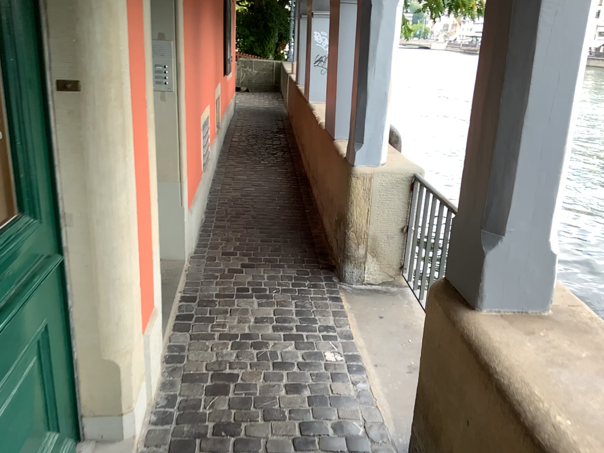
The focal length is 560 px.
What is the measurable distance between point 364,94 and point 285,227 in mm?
1521

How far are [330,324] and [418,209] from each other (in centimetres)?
89

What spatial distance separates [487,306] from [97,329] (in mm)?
1257

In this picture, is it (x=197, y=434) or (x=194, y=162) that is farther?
(x=194, y=162)

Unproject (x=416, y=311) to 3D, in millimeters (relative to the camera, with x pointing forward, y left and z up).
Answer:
(3233, -668, -496)

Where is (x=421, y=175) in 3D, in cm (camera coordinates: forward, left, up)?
(339, -73, 31)

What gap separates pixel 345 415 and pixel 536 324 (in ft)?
3.35

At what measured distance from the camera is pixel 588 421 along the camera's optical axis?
1.11 metres

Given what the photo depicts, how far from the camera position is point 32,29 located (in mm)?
1475

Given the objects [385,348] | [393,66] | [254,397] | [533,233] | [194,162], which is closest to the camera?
[533,233]

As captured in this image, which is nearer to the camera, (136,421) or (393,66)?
(136,421)

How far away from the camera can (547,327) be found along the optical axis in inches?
58.6

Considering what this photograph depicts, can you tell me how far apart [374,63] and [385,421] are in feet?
6.29

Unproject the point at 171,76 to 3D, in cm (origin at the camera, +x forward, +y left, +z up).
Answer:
(295, 69, 80)

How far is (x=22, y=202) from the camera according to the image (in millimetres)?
1496

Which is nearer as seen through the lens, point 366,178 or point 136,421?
point 136,421

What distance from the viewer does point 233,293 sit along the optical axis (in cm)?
327

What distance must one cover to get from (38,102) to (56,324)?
0.65 meters

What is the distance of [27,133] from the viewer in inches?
58.7

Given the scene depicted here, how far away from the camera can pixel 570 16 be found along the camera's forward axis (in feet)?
4.37

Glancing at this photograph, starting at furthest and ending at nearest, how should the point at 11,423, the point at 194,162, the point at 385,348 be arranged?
the point at 194,162, the point at 385,348, the point at 11,423

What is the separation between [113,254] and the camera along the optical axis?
1811mm

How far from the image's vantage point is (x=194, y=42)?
12.2ft
